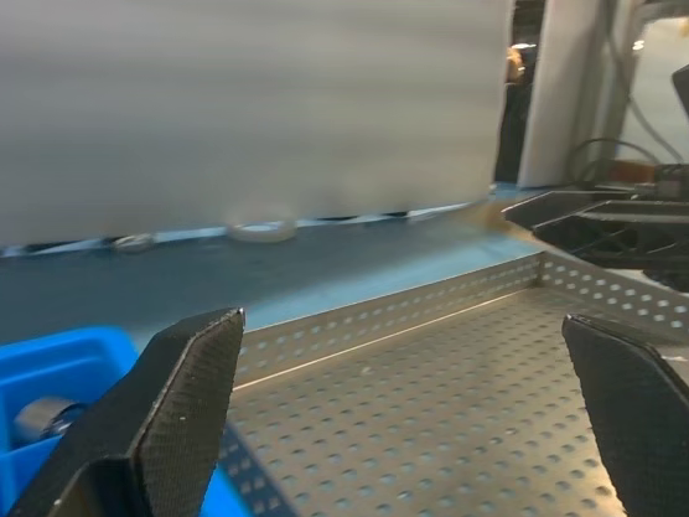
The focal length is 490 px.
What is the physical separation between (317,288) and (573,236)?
1.084ft

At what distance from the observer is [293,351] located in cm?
35.6

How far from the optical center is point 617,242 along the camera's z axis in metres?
0.191

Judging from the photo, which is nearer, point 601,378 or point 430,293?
point 601,378

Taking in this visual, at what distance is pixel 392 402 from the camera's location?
32.2cm

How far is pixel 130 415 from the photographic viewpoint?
65 millimetres

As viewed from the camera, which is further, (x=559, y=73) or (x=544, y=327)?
(x=559, y=73)

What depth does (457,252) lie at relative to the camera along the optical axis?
0.627 meters

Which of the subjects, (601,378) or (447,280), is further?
(447,280)

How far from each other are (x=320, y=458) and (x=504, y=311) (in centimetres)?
24.6

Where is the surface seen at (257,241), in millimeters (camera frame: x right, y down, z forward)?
(-113, -22, 641)

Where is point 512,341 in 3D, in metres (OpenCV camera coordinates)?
(0.137, 0.068, 0.396)

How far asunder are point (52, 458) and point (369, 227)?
2.230 ft

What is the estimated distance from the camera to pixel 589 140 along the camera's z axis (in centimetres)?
103.3

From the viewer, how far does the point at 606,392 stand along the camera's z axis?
0.086 metres

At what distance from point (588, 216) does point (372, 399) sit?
0.187 metres

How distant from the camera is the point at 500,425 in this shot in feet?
0.975

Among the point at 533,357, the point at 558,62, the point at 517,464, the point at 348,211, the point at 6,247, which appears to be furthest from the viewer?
the point at 558,62

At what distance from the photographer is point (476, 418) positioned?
0.304 meters

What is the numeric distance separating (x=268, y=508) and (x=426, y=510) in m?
0.079

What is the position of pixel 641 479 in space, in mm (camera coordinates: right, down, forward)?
(46, 35, 74)

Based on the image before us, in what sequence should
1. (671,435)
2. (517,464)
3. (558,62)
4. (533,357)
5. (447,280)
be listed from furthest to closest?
(558,62) → (447,280) → (533,357) → (517,464) → (671,435)

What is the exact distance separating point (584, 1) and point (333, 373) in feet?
2.992
